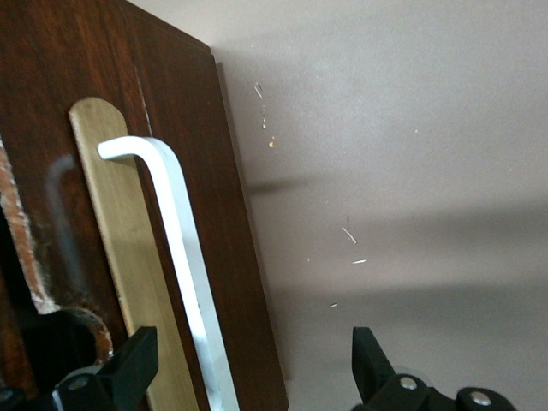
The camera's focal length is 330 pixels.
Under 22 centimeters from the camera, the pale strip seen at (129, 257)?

yes

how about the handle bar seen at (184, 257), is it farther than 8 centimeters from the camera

yes

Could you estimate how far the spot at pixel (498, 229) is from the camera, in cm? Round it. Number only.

24

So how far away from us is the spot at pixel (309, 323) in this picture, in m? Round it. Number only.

0.30

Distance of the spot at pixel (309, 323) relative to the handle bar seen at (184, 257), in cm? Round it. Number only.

19

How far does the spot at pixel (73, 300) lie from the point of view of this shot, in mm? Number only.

126

